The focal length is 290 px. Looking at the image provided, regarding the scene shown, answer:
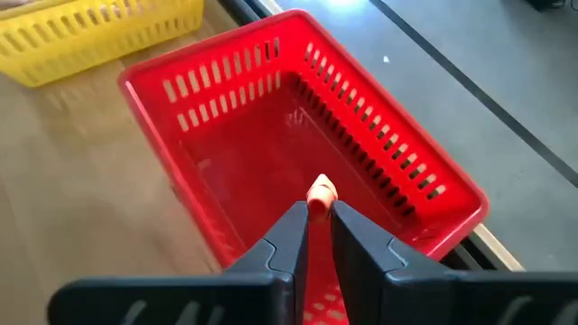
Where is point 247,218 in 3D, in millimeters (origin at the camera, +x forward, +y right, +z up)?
(172, -28, -32)

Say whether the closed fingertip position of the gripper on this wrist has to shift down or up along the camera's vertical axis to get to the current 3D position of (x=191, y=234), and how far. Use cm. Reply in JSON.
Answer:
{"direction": "down", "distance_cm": 2.2}

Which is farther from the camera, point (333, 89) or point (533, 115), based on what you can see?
point (533, 115)

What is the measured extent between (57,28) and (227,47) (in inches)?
4.14

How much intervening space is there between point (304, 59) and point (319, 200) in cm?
11.2

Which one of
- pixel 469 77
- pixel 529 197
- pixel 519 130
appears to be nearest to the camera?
pixel 529 197

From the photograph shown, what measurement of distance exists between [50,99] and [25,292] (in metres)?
0.120

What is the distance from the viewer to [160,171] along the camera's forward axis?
18.0 centimetres

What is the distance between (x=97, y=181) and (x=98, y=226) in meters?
0.028

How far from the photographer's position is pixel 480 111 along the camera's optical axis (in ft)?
3.105

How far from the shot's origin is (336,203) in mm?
102

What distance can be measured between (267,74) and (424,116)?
834 millimetres

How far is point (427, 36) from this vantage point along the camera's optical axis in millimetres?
1088

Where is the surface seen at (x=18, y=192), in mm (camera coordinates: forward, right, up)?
(163, -156, -17)

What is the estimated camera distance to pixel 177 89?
161 mm

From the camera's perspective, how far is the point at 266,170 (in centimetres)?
18.6

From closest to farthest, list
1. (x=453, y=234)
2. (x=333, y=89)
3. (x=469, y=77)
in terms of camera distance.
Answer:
(x=453, y=234)
(x=333, y=89)
(x=469, y=77)

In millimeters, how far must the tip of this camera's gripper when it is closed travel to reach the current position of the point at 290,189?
75

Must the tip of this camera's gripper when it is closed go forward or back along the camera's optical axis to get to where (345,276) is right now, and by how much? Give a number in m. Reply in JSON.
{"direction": "back", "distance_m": 0.024}

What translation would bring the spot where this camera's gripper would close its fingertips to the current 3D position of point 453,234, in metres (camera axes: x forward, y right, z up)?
(0.013, 0.056, -0.011)

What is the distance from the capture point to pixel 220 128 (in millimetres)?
195

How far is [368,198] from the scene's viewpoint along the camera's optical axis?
0.609 feet

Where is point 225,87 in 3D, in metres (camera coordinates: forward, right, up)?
(0.179, -0.043, 0.047)

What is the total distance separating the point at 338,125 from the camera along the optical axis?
0.194m

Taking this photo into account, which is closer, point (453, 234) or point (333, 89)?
point (453, 234)

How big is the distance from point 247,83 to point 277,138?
0.041 metres

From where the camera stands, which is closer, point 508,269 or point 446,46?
point 508,269
